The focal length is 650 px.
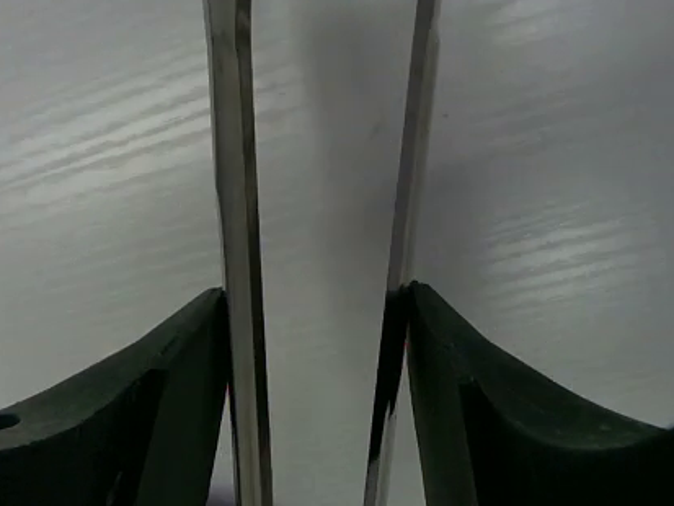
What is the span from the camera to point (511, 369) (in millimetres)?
96

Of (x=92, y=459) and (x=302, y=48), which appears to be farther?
(x=302, y=48)

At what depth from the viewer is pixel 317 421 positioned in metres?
0.21

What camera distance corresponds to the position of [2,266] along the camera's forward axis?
0.676 ft

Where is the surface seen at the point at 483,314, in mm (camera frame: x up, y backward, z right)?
(-18, -192, 43)

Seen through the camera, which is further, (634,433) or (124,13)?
(124,13)

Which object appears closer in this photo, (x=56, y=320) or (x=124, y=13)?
(x=124, y=13)

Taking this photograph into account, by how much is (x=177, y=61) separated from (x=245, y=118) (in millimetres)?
25

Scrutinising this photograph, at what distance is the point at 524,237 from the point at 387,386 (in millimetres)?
60

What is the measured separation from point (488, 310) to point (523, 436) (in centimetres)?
12.8

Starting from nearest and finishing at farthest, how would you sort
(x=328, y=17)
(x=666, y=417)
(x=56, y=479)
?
(x=56, y=479)
(x=328, y=17)
(x=666, y=417)

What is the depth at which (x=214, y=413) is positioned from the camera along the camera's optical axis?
0.13 metres

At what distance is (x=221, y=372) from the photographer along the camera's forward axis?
5.48 inches

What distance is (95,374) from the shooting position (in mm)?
96

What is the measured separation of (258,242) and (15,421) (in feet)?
0.39

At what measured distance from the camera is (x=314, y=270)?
194 millimetres

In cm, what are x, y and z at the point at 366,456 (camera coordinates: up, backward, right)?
(-6.5, -21.2, 0.9)

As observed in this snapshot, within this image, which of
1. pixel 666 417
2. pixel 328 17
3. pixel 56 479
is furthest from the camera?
pixel 666 417

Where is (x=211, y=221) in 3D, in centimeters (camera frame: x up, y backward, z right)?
(1.0, -19.3, -3.7)

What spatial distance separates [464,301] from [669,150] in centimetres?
7.0

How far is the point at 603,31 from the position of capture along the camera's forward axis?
164mm

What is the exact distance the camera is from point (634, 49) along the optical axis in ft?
0.54

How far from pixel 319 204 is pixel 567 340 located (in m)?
0.08
